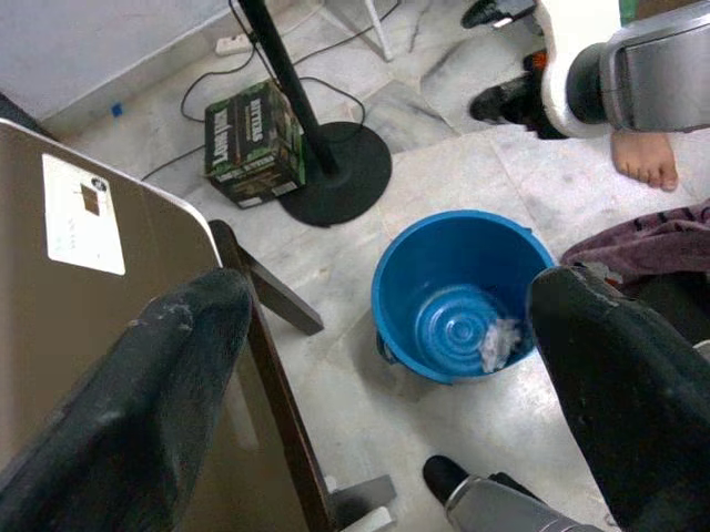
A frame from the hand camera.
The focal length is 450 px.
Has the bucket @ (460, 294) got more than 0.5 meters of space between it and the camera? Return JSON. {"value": true}
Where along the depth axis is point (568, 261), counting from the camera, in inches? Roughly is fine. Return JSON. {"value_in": 33}
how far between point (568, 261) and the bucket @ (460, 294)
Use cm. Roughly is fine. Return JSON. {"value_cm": 21}
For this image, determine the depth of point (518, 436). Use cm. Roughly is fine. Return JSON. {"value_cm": 78}
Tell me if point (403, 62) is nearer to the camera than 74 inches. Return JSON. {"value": true}
